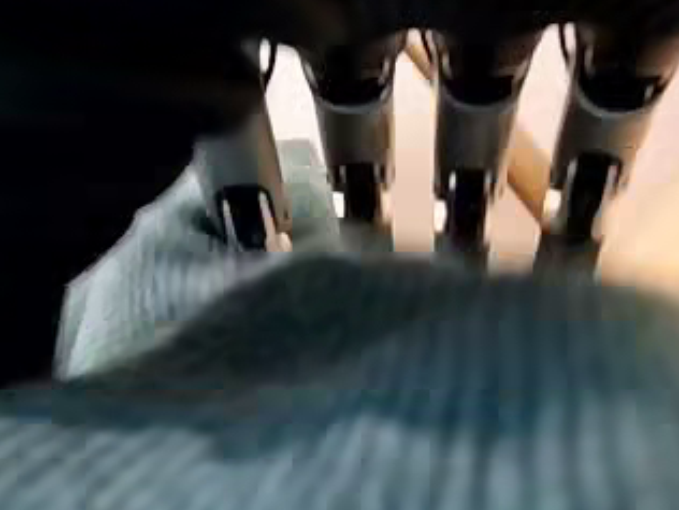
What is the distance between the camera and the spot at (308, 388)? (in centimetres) ~8.2 cm
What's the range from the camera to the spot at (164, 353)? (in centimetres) ~9.4 cm
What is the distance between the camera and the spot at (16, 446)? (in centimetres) ~6.9 cm
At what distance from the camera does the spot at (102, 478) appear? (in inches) ~2.6 in
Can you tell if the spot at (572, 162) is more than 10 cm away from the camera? yes
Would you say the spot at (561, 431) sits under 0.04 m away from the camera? no
